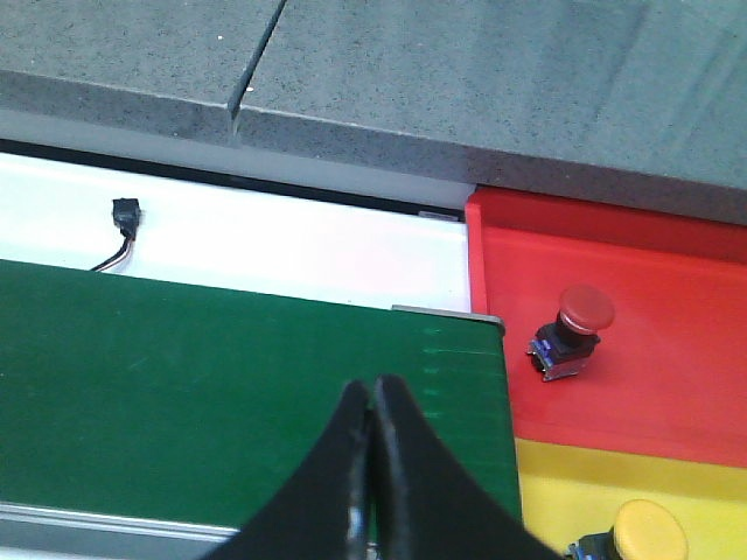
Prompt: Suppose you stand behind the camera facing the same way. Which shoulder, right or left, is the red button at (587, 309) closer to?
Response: right

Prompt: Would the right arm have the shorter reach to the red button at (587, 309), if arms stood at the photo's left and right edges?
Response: yes

